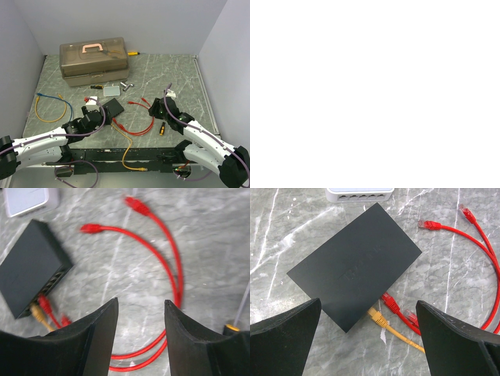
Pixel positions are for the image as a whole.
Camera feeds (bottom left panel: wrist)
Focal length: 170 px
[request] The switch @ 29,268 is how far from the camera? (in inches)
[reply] 11.2 inches
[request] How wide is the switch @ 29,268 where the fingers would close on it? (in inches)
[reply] 4.1 inches
